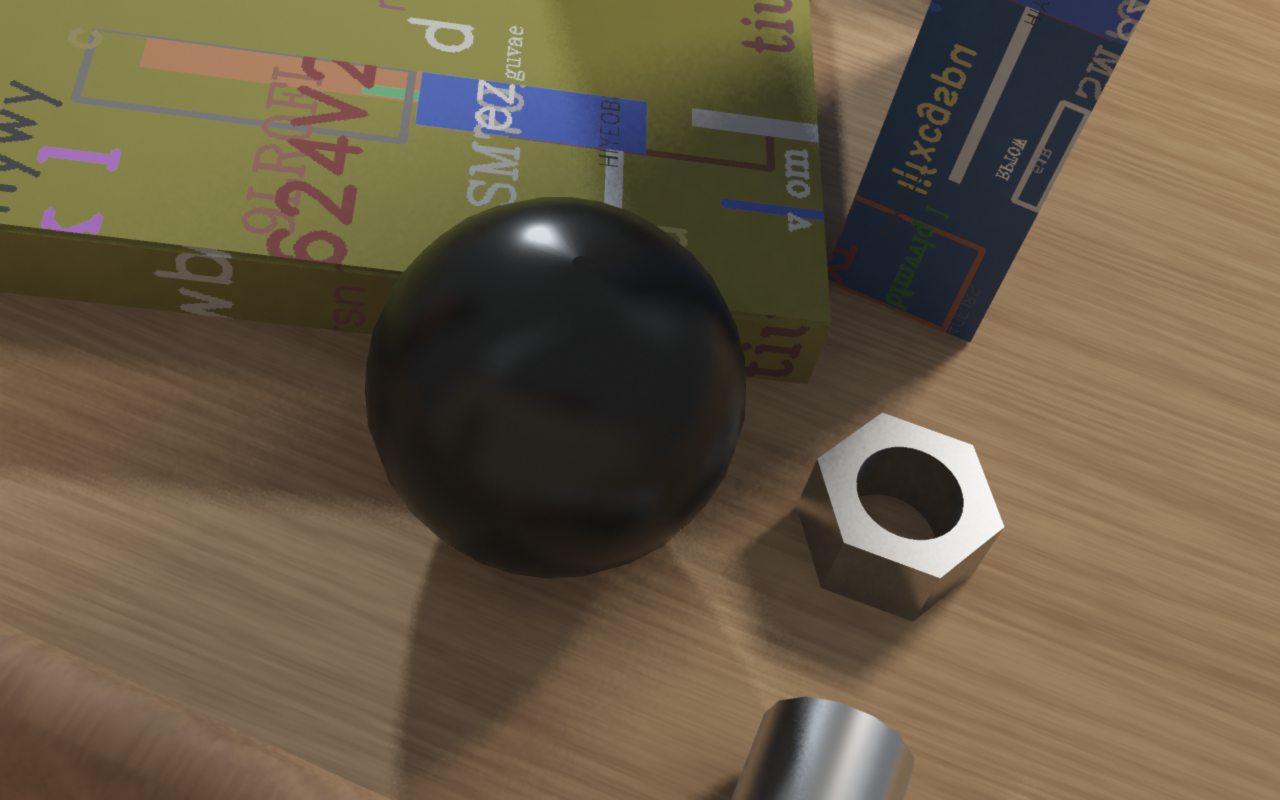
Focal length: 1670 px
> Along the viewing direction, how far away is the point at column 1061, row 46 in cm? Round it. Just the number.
30
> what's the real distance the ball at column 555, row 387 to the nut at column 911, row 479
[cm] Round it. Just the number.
10
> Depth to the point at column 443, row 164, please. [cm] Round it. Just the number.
34
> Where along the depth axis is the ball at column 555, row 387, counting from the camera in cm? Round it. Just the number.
26
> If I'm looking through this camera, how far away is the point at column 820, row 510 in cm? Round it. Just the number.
31
